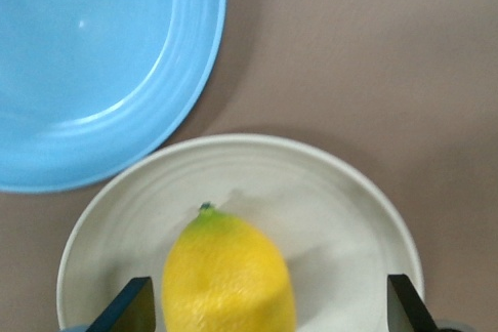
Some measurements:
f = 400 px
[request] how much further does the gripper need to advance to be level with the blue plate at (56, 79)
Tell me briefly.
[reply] Approximately 5 centimetres.
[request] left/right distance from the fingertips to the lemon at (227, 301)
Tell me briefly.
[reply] I'd say 2 centimetres to the left.
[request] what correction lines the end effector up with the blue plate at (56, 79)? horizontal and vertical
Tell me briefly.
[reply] 11 centimetres to the left and 8 centimetres up, then it's aligned.
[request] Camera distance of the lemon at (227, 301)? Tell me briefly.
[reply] About 17 centimetres.
